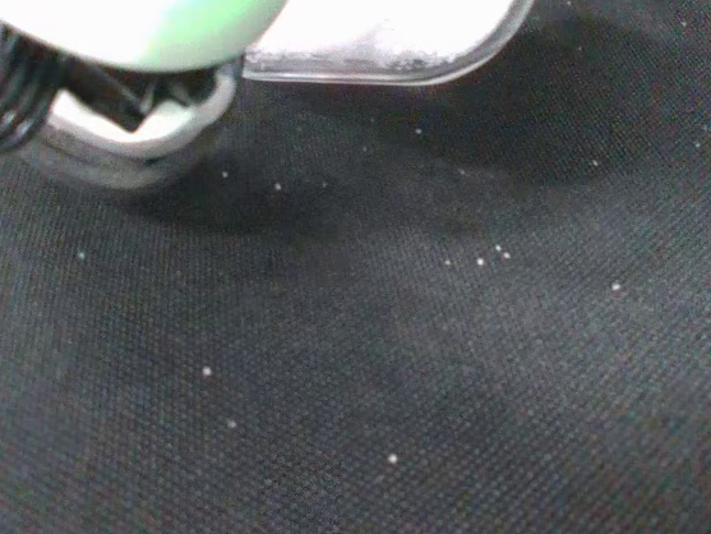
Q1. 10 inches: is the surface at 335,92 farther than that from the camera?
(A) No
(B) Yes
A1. A

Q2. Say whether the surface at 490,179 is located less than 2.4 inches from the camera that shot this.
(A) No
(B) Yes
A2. A

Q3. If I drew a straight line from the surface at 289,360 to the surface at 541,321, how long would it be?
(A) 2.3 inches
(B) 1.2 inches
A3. B

